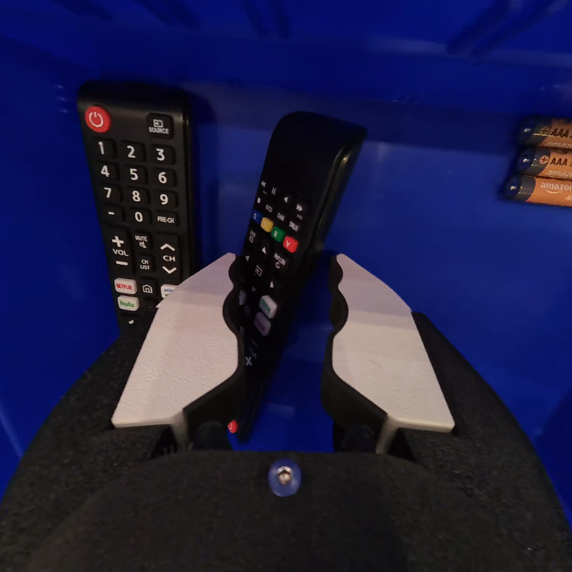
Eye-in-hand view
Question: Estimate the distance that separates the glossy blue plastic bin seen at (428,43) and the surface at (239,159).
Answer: 85 mm or so.

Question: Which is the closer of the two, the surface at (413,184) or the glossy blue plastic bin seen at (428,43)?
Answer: The glossy blue plastic bin seen at (428,43) is nearer.

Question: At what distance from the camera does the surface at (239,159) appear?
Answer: Roughly 129 mm.

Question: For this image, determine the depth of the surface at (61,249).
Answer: Around 122 mm.

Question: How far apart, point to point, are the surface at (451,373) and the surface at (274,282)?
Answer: approx 77 mm

